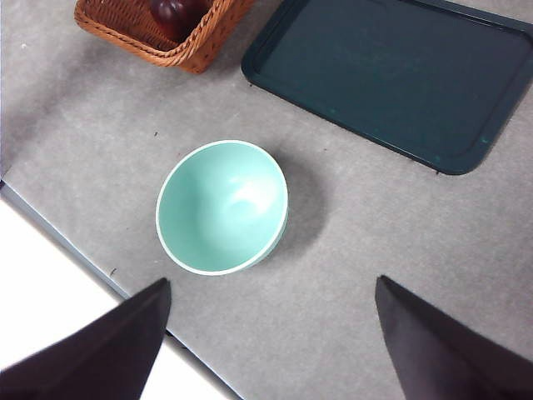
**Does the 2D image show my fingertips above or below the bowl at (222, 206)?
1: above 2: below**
2

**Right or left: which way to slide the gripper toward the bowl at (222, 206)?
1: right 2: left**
2

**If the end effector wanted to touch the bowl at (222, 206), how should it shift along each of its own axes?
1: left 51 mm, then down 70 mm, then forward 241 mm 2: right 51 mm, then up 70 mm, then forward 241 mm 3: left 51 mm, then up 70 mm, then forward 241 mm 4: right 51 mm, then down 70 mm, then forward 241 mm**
1

